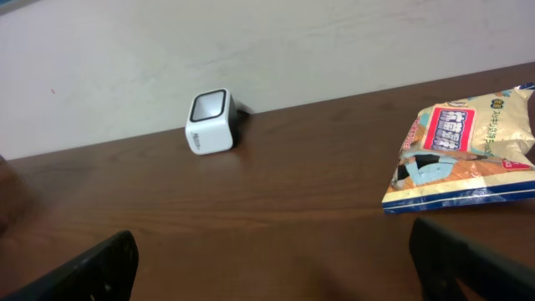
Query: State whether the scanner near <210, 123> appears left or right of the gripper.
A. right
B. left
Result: B
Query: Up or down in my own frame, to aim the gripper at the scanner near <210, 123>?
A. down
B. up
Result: A
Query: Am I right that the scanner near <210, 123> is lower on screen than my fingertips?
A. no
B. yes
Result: A
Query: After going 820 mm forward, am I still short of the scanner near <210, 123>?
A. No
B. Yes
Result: A
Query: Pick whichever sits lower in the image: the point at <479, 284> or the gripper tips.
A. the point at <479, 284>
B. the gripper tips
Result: A
